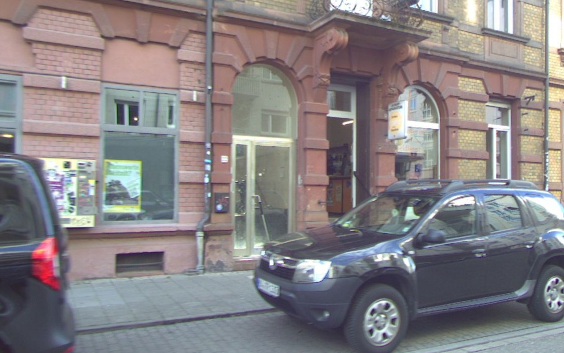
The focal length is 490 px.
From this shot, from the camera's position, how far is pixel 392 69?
1044 centimetres

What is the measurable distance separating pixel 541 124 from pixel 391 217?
862 centimetres

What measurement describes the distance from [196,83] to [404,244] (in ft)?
17.7

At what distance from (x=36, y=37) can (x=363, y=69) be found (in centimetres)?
618

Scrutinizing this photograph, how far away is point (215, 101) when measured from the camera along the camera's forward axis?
8.94 meters

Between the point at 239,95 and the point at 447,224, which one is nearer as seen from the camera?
the point at 447,224

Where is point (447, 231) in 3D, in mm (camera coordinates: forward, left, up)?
(5749, -1966, -622)

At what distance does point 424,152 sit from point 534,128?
3.48 metres

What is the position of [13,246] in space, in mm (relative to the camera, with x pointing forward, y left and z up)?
(3474, 1854, -462)

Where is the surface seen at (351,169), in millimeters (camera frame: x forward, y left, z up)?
(11126, -1595, 149)

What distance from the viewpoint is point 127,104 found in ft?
44.5

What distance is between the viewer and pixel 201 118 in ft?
29.4

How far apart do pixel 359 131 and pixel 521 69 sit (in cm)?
512

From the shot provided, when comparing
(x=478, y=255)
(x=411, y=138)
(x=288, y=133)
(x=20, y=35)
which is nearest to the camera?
(x=478, y=255)

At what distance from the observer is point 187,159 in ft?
29.0

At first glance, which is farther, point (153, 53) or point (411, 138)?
point (411, 138)

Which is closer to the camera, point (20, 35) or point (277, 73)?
point (20, 35)

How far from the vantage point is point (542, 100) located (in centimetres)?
1307

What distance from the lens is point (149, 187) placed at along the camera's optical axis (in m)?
8.61

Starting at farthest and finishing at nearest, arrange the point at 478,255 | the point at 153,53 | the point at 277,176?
1. the point at 277,176
2. the point at 153,53
3. the point at 478,255

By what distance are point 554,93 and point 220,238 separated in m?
10.4

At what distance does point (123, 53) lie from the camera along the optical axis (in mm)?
8436

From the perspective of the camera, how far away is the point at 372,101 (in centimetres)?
1057
